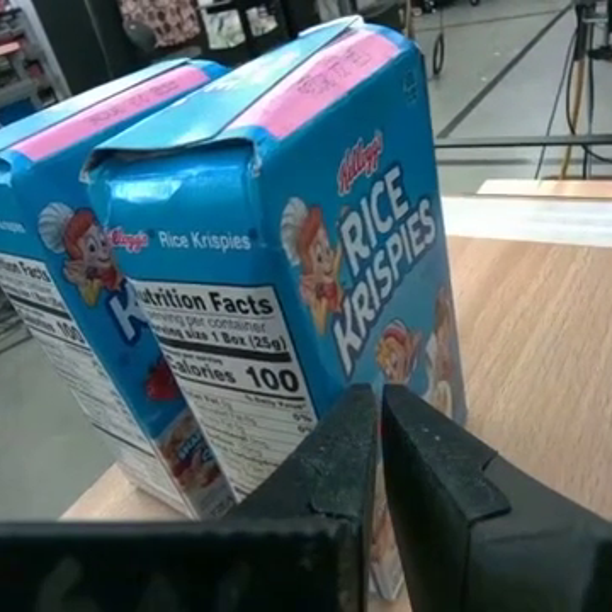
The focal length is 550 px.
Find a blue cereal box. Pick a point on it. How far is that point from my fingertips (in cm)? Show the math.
Where the fingertips would meet: at (379, 407), depth: about 11.0 cm
Blue cereal box: at (267, 181), depth: about 8.6 cm
Forward = object depth - fingertip depth = 8.6 - 11.0 = -2.4 cm
Right of the fingertips: about -2.0 cm
Down from the fingertips: about -3.9 cm
Distance = sqrt(forward^2 + right^2 + down^2) = sqrt((-2.4)^2 + (-2.0)^2 + (-3.9)^2) = 5.0 cm
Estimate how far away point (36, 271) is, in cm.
12.6
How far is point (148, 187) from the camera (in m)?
0.09
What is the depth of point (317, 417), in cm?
10.8
